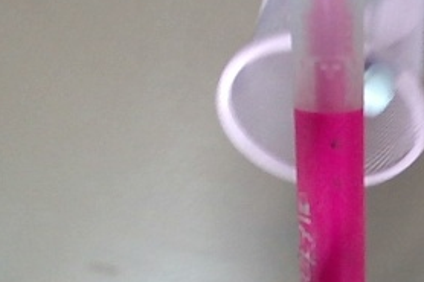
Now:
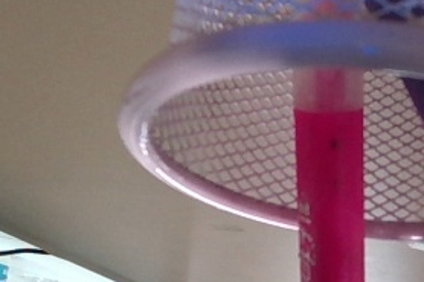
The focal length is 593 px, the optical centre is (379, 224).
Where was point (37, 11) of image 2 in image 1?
[76, 36]
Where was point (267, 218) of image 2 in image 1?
[251, 147]
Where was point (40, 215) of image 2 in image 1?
out of view
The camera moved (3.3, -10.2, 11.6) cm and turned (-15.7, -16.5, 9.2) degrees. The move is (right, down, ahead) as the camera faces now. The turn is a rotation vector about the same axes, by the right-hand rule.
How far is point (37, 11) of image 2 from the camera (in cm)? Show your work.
Same point in image 1: (76, 36)
Lens distortion: small
With the camera's turn undone = (76, 36) rotated by (15.7, 16.5, -9.2) degrees = (208, -91)
Shift in x = 208 - 37 = 171 px
Pixels from centre = 208 - 379 = -171 px
Depth = (focal length * move right - pixels from centre * move ahead) / shift = (593 * 3.3 - (-171) * 11.6) / 171 = (1956.9 - (-1983.6)) / 171 = 3940.5 / 171 = 23.0 cm
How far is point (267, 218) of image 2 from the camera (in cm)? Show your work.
Same point in image 1: (251, 147)
Lens distortion: small
With the camera's turn undone = (251, 147) rotated by (15.7, 16.5, -9.2) degrees = (396, -16)
Shift in y = -16 - 218 = -234 px
Pixels from centre = -16 - 224 = -240 px
Depth = (focal length * move down - pixels from centre * move ahead) / shift = (593 * (-10.2) - (-240) * 11.6) / (-234) = (-6048.6 - (-2784)) / (-234) = -3264.6 / (-234) = 14.0 cm
